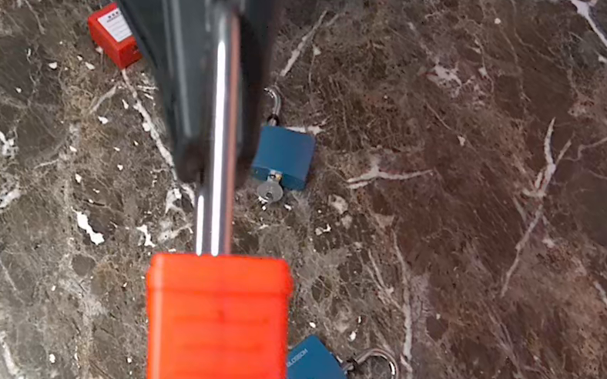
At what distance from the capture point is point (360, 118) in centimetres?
47.2

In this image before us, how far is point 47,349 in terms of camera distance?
0.317m

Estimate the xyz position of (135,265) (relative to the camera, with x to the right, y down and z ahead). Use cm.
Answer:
(-12.3, 5.1, 36.2)

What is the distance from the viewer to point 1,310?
1.058 ft

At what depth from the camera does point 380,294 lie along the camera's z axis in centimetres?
39.4

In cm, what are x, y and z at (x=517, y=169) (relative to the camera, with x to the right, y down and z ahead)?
(16.5, -0.9, 47.7)

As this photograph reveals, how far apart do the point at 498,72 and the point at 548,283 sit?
7.38 inches

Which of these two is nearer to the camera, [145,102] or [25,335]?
[25,335]

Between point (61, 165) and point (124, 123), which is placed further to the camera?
point (124, 123)

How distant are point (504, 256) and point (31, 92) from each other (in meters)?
0.394

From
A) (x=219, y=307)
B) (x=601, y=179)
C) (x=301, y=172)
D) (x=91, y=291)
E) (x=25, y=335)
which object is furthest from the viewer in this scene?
(x=601, y=179)

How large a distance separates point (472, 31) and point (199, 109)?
49.6 centimetres

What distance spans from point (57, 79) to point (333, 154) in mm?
237

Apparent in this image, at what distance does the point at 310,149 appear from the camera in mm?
427

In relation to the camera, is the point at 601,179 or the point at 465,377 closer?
the point at 465,377

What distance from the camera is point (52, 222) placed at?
36.4 centimetres

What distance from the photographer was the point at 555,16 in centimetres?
57.6

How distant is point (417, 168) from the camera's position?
1.501 feet

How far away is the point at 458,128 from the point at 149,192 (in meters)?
0.262

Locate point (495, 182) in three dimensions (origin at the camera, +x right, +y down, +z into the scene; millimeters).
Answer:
(146, 0, 466)

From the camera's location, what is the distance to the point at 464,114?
495 mm

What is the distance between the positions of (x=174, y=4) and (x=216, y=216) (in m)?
0.035

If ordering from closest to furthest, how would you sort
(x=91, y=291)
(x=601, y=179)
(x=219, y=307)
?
(x=219, y=307) < (x=91, y=291) < (x=601, y=179)
